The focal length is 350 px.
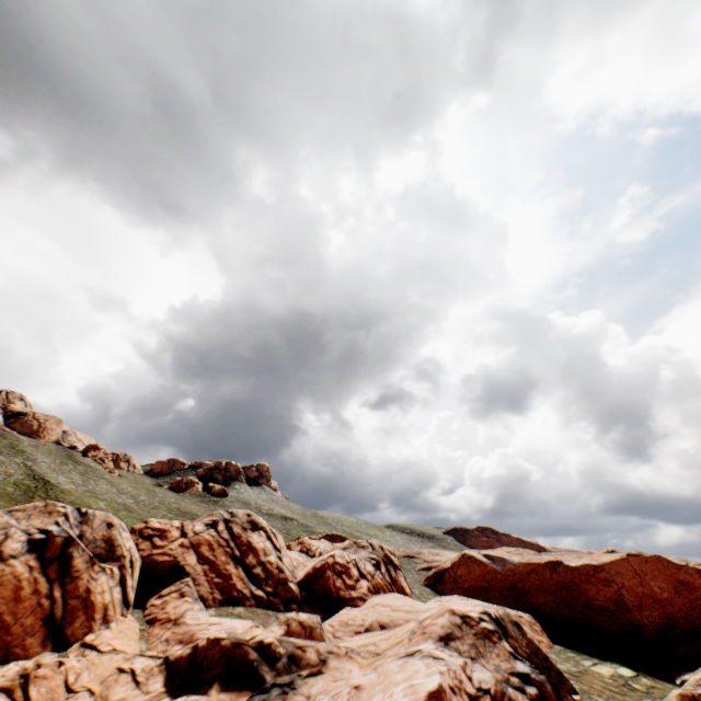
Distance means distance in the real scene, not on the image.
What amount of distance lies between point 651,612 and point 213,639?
50.8 meters

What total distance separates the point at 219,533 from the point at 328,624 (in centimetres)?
1314

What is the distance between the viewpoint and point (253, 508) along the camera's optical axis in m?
72.8

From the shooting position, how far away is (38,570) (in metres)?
19.9

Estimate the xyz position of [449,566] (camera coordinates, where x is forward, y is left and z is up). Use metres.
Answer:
(48.34, -13.67, -29.84)

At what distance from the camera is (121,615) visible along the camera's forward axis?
23109 mm

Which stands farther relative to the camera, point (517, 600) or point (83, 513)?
point (517, 600)

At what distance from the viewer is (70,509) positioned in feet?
80.7

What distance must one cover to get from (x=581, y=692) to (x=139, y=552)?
36.7 m

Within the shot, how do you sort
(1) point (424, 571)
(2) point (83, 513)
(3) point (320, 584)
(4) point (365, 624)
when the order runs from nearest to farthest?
(2) point (83, 513) < (4) point (365, 624) < (3) point (320, 584) < (1) point (424, 571)

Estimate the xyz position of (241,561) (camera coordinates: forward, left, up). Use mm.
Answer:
(32469, 10096, -19532)

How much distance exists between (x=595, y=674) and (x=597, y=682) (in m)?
2.04

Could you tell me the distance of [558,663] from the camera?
104ft

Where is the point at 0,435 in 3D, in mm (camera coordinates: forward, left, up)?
(59750, 59657, -14471)

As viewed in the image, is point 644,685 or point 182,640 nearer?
point 182,640

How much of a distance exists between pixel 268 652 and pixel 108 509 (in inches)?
1534

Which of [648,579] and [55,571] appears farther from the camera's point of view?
[648,579]

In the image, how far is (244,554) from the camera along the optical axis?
109ft

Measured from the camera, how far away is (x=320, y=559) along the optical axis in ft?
116

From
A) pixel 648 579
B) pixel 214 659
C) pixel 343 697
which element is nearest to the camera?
pixel 343 697

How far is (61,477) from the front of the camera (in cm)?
5288

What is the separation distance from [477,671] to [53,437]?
85201mm

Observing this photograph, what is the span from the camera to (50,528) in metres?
21.9
